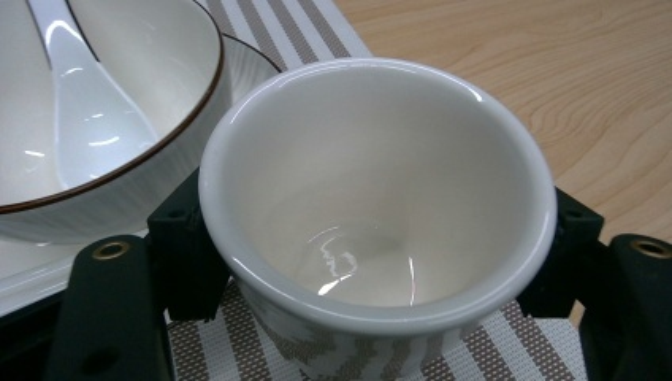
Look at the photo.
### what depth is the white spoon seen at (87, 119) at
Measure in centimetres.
Estimated at 14.9 cm.

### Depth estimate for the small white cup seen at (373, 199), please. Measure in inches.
I'd say 5.3 in.

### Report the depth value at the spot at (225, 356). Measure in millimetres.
The depth is 141 mm.

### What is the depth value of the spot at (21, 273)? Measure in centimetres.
11.7 cm or so.

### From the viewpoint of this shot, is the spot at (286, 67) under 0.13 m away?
no

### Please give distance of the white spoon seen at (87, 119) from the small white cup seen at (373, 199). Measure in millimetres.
About 128 mm, straight-line.

